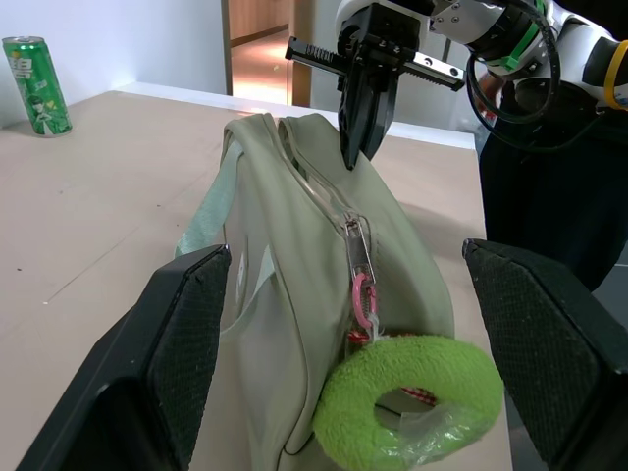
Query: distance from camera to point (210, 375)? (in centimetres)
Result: Approximately 8.1 cm.
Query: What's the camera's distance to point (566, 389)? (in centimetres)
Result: Close to 6.3 cm.
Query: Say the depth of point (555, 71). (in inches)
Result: About 11.9 in from the camera.
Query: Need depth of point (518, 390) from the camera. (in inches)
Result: It's 3.0 in away.
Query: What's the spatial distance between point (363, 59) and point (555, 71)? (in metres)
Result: ~0.161 m
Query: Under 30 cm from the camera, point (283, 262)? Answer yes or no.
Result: Yes
